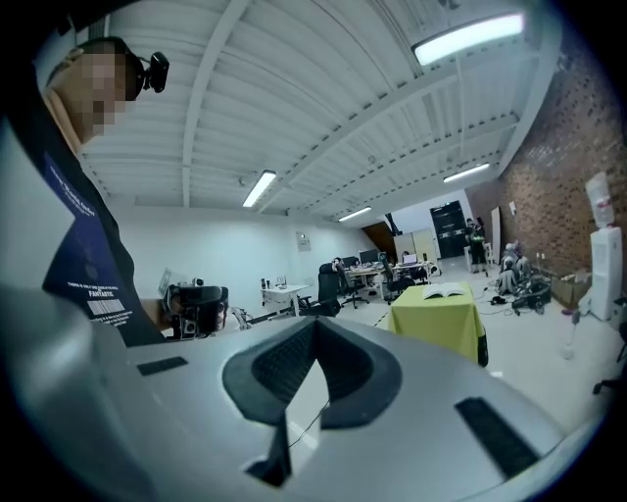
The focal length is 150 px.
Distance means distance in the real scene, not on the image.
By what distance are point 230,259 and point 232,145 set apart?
2.339 meters

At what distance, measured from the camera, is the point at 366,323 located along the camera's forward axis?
7.860ft

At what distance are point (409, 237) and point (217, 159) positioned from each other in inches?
290.05

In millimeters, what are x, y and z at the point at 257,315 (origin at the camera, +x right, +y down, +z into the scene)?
(-1392, 1636, 3243)

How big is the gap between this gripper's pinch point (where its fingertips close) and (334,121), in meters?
2.335

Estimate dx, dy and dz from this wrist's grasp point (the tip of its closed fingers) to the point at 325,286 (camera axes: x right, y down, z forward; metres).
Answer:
(0.188, 0.619, 2.350)

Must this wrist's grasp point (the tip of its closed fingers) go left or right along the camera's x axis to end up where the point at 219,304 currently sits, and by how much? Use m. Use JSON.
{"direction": "left", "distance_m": 0.177}

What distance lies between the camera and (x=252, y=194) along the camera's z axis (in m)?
2.411

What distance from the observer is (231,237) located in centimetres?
320.6

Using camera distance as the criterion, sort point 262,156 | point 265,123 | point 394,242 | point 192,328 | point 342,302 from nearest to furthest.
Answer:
point 192,328
point 265,123
point 262,156
point 342,302
point 394,242

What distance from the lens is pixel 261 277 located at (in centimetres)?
346.6

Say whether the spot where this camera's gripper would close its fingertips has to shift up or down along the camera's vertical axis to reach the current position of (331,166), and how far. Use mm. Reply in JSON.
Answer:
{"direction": "up", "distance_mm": 1638}

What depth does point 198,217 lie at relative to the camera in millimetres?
2784

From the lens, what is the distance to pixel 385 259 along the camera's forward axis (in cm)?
306.4

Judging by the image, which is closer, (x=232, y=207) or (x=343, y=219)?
(x=232, y=207)

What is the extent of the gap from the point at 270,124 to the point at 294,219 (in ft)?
9.735

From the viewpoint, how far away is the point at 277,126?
63.23 inches

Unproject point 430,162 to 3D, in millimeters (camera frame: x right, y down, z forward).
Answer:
(2683, -1976, 2639)

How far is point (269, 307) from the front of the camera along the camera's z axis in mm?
3415

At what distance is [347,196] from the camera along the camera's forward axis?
4258 mm

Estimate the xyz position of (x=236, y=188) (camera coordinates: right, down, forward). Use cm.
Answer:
(-167.6, -125.0, 282.6)

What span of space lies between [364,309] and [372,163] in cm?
312.8

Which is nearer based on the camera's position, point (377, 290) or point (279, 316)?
point (279, 316)

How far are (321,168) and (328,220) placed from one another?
283.5 centimetres

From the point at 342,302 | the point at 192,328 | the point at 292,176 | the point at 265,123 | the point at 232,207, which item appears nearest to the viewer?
the point at 192,328

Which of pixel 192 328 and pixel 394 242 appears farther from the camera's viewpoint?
pixel 394 242

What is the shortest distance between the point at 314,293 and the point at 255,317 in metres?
1.833
